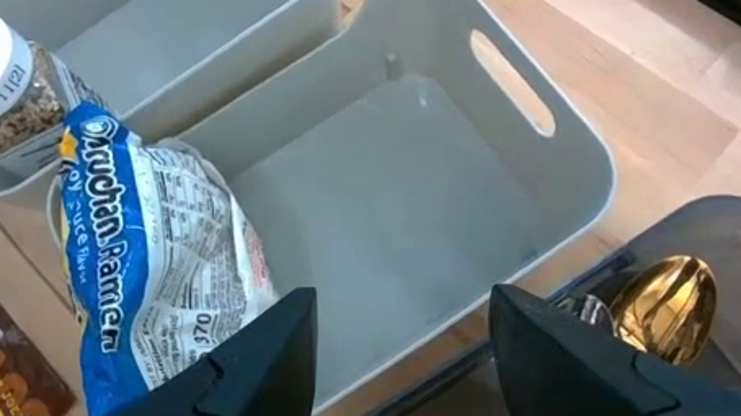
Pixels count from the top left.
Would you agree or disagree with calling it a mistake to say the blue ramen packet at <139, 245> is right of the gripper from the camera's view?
agree
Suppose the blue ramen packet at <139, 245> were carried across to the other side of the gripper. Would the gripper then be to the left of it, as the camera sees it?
yes
